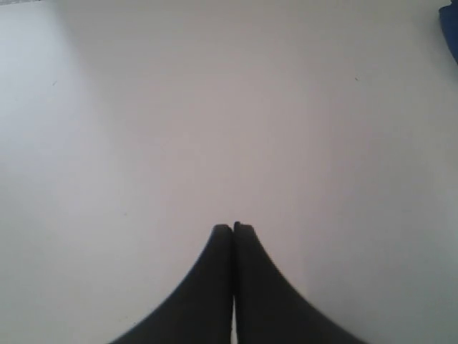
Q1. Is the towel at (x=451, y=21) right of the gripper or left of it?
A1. From what I can see, right.

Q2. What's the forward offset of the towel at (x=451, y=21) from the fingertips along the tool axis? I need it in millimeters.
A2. Roughly 351 millimeters.

